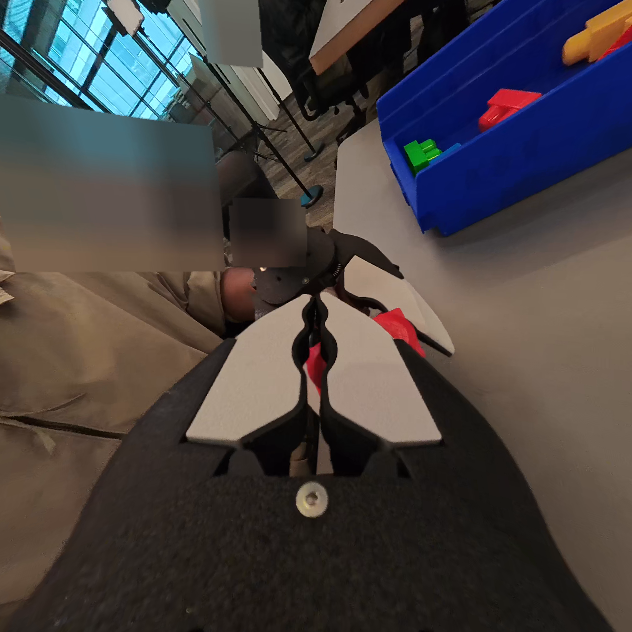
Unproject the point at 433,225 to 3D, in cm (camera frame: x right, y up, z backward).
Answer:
(13.2, 10.2, -29.8)

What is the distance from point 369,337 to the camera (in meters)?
0.10

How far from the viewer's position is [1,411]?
9.73 inches

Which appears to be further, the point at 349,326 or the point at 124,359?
the point at 124,359

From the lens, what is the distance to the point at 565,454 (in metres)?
0.18

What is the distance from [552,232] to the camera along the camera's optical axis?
0.815 feet

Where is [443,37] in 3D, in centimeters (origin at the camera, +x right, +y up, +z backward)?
(60.4, 132.2, -125.7)

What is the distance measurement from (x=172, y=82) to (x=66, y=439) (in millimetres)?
5290

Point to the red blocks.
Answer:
(314,366)

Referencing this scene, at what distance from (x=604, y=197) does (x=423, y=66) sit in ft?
0.88

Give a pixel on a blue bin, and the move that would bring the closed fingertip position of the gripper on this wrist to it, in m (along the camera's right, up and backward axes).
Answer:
(513, 191), offset (0.201, 0.117, -0.126)

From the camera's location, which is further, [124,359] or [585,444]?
[124,359]

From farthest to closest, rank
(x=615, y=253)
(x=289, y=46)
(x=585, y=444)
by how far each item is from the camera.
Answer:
1. (x=289, y=46)
2. (x=615, y=253)
3. (x=585, y=444)

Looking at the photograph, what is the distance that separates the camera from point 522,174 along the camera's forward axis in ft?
0.83

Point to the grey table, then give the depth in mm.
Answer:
(513, 342), 225 mm

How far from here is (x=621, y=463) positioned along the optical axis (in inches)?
6.32

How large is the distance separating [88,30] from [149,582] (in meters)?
6.14

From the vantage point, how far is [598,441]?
0.17 meters

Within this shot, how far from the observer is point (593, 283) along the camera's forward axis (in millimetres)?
212

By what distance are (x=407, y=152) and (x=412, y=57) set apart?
2.66 metres
